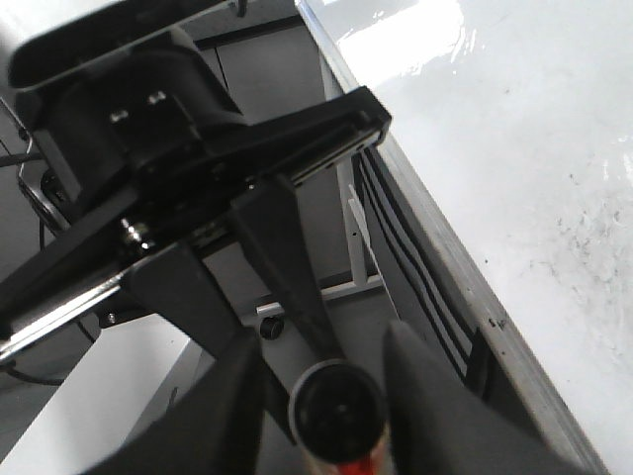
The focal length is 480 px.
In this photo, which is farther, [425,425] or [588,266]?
[588,266]

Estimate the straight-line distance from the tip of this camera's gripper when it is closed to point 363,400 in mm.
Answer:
36

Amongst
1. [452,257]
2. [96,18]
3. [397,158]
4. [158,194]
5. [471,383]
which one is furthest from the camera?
[471,383]

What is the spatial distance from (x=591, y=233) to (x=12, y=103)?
270mm

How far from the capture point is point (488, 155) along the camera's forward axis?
339mm

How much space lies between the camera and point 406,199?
0.393 meters

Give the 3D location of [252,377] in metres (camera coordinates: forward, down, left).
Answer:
(0.089, 0.028, 0.012)

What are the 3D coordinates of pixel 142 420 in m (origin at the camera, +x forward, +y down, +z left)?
(0.443, 0.175, 0.161)

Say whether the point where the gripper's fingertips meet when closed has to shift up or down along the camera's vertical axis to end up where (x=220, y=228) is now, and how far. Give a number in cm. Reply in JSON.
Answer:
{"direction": "up", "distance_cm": 3.2}

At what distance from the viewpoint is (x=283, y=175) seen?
0.515 ft

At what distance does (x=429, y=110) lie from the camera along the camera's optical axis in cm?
41.0

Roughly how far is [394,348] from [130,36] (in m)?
0.110

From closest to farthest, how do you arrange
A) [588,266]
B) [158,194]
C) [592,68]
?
[158,194] → [588,266] → [592,68]

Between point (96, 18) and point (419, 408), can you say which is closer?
point (419, 408)

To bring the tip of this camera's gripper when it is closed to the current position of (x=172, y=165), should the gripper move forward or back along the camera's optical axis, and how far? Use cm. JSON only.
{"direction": "forward", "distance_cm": 2.6}

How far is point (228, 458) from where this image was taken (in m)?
0.064

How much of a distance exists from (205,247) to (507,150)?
238 mm

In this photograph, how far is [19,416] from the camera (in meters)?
1.257

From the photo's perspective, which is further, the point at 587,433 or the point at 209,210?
the point at 587,433

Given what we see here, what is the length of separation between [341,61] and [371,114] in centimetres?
43.0

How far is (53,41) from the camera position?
11.9 centimetres

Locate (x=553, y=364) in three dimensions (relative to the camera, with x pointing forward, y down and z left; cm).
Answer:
(26.0, 7.3, -12.4)

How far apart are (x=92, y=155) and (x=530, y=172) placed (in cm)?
25.5

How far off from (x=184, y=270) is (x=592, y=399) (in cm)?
20.9

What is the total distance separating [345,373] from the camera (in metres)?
0.082

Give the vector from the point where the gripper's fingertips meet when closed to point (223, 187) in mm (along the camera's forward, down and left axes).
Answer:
(37, -45, 32)

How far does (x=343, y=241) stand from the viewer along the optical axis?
118.8cm
